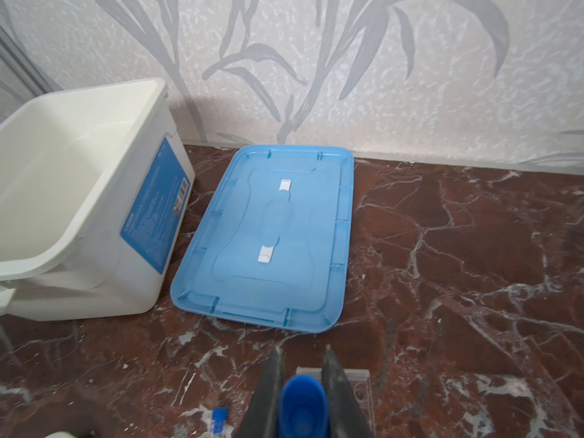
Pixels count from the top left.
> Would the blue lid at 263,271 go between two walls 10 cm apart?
No.
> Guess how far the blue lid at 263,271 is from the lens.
36.4 cm.
